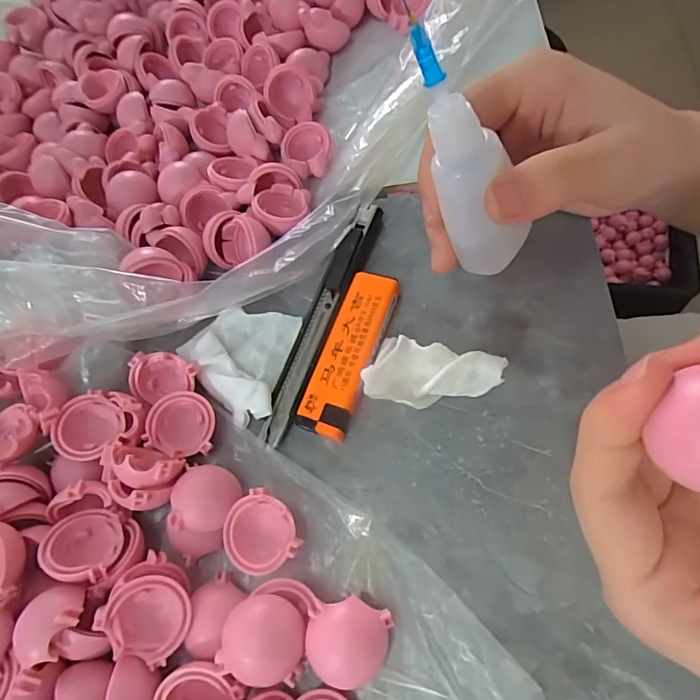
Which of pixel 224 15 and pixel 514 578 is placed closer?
pixel 514 578

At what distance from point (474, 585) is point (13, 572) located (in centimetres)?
17.7

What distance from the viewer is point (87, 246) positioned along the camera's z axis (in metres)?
0.227

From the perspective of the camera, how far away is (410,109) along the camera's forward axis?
25.4 cm

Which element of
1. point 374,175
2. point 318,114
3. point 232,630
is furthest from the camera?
point 318,114

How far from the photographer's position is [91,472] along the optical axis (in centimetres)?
21.3

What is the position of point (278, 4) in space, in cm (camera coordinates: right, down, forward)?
(-4.6, -22.5, 30.5)

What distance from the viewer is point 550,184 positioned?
16.0 centimetres

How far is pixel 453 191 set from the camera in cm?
16.6

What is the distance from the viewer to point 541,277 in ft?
0.719

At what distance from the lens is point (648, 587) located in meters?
0.123

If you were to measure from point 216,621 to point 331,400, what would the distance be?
0.096m

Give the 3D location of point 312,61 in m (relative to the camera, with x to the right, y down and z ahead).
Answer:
(-0.024, -0.181, 0.295)

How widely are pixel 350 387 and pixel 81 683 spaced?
0.478ft

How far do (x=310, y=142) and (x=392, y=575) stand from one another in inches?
8.95

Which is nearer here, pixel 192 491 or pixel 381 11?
pixel 192 491

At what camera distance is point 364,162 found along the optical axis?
252 millimetres

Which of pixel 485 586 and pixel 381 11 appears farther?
pixel 381 11

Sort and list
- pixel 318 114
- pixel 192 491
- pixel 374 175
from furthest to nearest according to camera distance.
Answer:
pixel 318 114
pixel 374 175
pixel 192 491

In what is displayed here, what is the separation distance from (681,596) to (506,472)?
0.075 metres

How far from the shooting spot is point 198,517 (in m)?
0.191

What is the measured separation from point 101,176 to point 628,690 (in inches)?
13.48

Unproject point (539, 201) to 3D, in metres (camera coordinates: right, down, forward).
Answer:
(0.066, -0.051, 0.163)
